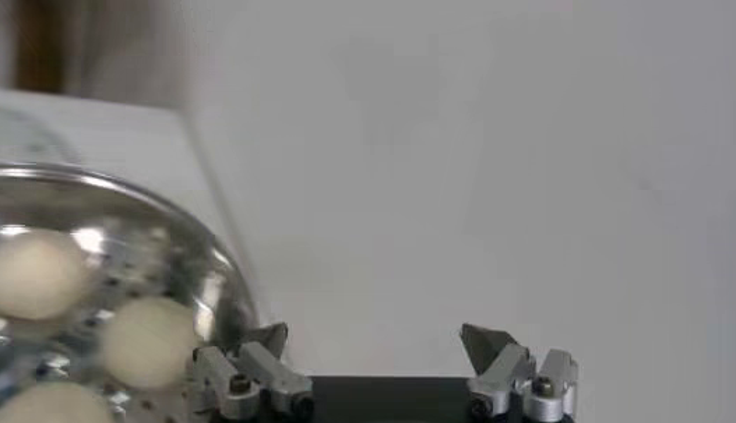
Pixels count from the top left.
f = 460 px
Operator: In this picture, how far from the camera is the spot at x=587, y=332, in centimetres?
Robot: 32.7 cm from the camera.
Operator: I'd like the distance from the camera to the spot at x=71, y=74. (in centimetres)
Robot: The camera is 148.5 cm from the spot at x=71, y=74.
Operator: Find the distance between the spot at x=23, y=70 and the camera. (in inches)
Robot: 54.1 in or so.
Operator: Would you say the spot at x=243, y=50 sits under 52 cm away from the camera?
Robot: No
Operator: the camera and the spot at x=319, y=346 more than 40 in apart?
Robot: No
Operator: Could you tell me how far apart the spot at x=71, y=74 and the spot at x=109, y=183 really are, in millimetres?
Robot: About 1393 mm.
